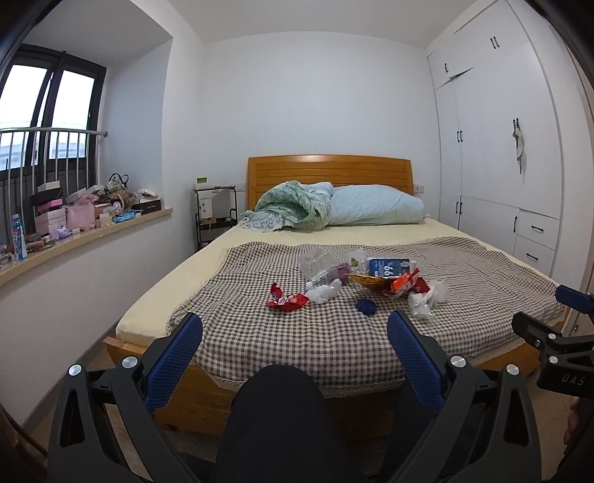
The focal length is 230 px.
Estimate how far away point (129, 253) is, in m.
1.210
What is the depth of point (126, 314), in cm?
49.9
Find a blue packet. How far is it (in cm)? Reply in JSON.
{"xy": [380, 267], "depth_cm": 63.1}
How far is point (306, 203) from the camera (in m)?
1.381
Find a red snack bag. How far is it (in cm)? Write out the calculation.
Pixel: (296, 301)
Edge pixels: (271, 294), (301, 307)
Apparent span = sqrt((301 - 271)^2 + (307 - 294)^2) = 33 px
Actual span: about 8.3 cm
Distance from the camera = focal length * actual span / apparent span = 230 * 8.3 / 33 = 57.8 cm
